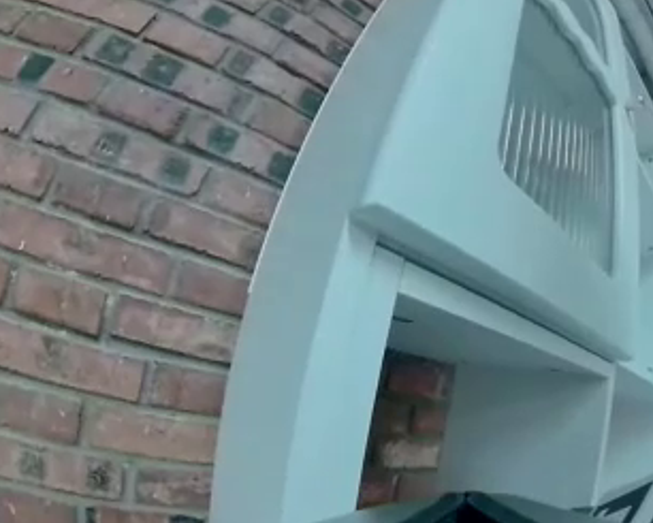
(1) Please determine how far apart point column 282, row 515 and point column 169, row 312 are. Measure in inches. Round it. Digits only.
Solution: 13
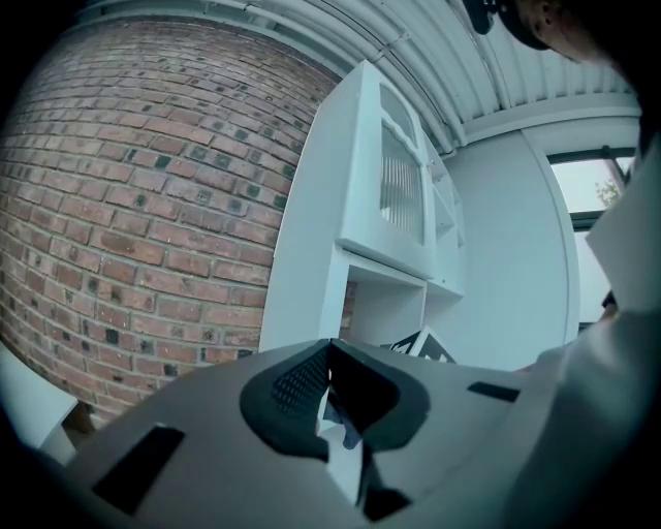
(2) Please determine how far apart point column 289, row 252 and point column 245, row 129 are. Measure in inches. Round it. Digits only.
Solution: 18
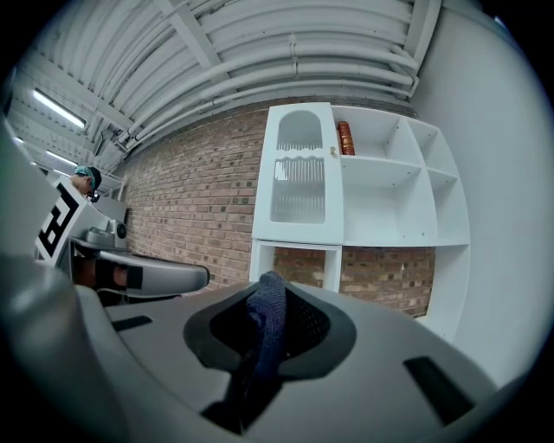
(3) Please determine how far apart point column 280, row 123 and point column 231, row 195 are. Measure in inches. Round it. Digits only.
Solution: 22
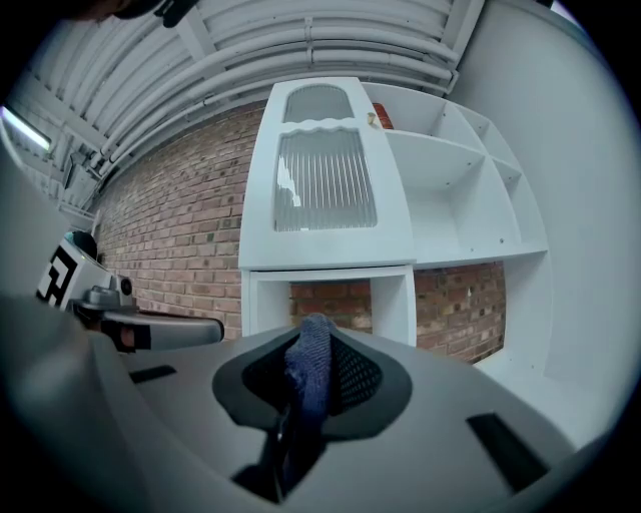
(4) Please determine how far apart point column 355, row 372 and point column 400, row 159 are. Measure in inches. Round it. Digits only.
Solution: 20
